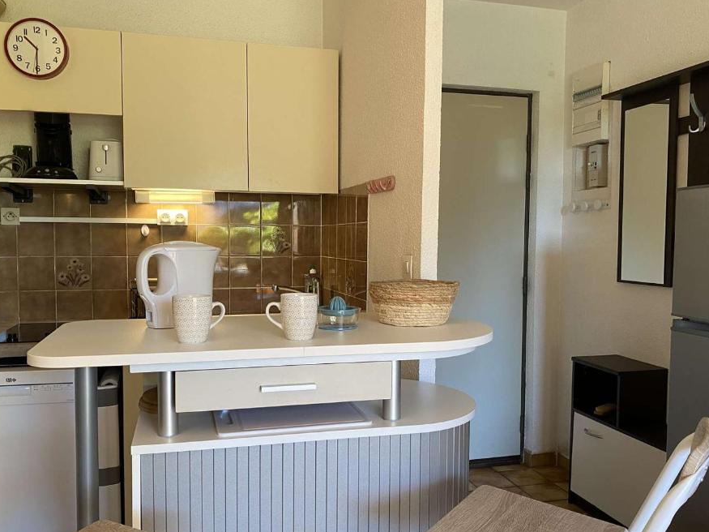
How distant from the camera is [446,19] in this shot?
10.9 feet

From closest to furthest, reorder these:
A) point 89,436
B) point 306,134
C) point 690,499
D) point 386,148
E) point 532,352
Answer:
point 89,436 < point 690,499 < point 386,148 < point 306,134 < point 532,352

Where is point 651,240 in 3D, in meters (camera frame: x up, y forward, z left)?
(0.12, 2.84, -1.37)

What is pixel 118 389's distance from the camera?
2.41 metres

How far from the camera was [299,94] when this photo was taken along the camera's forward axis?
9.76ft

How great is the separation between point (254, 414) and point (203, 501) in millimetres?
264

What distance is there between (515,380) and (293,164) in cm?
178

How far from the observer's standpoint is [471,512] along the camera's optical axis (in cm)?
138

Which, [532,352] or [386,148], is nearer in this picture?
[386,148]

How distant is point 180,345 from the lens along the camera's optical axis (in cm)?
145

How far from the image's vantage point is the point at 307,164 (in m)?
3.00

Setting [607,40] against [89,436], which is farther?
[607,40]

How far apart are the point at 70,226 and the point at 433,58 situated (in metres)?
2.01

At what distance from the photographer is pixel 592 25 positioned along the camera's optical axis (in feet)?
10.7

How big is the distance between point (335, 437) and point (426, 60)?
1265 millimetres

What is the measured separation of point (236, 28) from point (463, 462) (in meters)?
2.48

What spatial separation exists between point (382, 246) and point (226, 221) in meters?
1.16

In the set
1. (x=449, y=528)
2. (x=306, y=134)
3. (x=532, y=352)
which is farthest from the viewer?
(x=532, y=352)

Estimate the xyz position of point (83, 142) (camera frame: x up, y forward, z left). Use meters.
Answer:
(0.61, 2.99, 1.35)

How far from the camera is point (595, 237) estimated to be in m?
3.24

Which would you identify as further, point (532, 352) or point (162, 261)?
point (532, 352)

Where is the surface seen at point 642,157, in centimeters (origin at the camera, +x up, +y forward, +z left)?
(51, 289, -135)

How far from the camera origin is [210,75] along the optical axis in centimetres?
285
